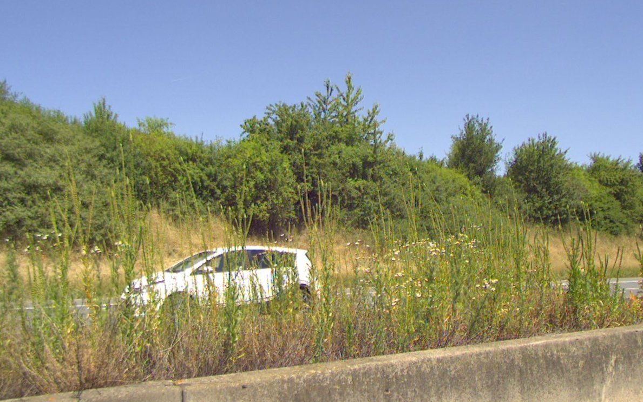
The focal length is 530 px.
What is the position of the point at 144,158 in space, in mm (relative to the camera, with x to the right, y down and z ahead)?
(-8972, -2041, 26974)

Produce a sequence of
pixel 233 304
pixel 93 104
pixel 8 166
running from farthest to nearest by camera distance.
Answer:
pixel 93 104 → pixel 8 166 → pixel 233 304

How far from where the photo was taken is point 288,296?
376cm

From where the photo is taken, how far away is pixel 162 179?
1095 inches

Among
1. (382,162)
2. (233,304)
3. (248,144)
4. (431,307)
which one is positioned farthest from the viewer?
(382,162)

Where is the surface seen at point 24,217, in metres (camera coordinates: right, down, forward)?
(-12.38, 0.67, 21.82)

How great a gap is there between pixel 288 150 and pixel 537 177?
23561mm

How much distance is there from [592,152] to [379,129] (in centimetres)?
2918

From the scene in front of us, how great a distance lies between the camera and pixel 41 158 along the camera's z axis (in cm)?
2427

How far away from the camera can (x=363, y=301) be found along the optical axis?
419 centimetres

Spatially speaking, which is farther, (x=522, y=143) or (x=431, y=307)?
(x=522, y=143)

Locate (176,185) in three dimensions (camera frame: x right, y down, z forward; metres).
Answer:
(-7.53, -0.76, 27.54)

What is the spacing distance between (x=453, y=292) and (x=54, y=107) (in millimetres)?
30174

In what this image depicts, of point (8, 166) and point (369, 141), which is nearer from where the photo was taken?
point (8, 166)

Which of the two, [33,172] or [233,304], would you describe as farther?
[33,172]

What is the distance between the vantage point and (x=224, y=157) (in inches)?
1175

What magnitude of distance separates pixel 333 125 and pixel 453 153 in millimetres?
12252

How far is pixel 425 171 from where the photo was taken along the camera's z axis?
37340 mm

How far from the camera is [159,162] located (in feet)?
91.3

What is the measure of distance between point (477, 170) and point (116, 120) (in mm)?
26774

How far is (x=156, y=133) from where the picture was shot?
2933 cm

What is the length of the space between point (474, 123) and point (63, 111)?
28868 mm

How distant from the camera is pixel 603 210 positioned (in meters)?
47.9
